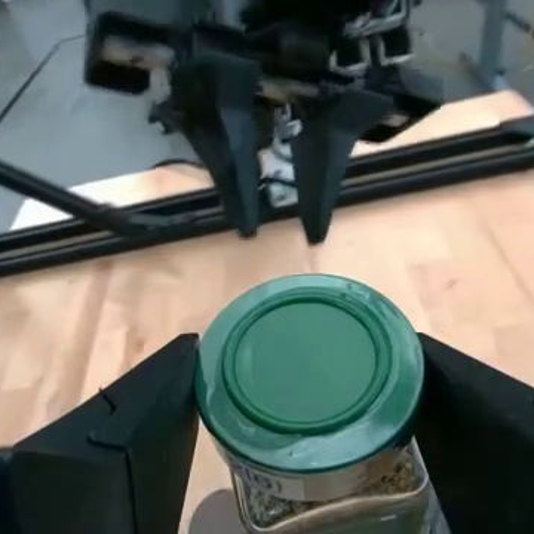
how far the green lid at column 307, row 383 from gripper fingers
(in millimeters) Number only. 20
